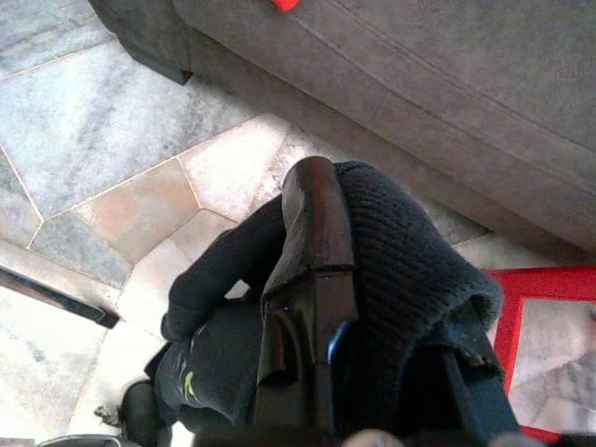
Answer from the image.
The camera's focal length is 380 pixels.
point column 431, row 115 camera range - 44.5 centimetres
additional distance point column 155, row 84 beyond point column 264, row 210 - 61.2 centimetres
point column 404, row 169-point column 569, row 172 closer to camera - Point column 569, row 172
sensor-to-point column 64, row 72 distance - 72.1 centimetres
